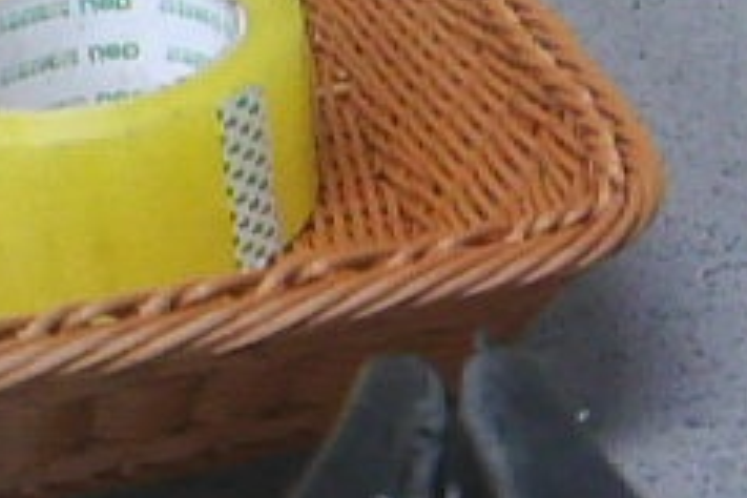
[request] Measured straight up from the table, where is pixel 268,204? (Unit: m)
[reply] around 0.034 m
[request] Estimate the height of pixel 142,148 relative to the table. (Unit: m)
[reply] around 0.062 m
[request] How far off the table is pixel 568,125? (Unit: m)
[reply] around 0.061 m
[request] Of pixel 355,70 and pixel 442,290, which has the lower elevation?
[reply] pixel 355,70
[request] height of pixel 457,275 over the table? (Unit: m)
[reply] around 0.065 m
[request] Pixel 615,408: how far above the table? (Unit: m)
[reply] around 0.000 m
